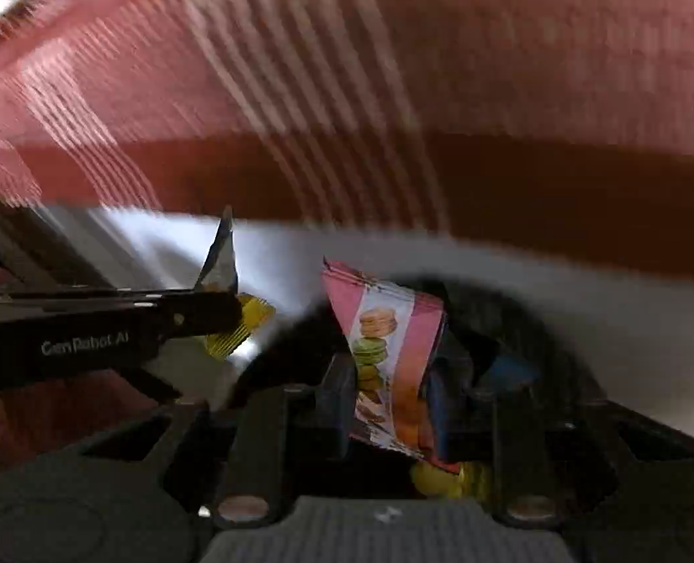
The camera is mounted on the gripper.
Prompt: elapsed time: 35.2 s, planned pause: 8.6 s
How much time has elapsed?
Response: 35.2 s

Prompt: hey which is further back, point [196, 83] or point [635, 272]
Response: point [196, 83]

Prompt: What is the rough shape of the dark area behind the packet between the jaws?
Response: Round

Prompt: Along the viewing direction, how far away is the pink snack wrapper located at [386, 348]? No need to be exact. Spell it out.
Response: fourteen centimetres

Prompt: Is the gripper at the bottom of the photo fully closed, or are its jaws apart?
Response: Jaws apart, around a packet

Prompt: Depth check: which is nearer the camera, point [483, 145] or point [416, 47]?
Response: point [416, 47]

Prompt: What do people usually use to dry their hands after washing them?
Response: A towel

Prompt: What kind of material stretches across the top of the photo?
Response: Reddish cloth with pale stripes

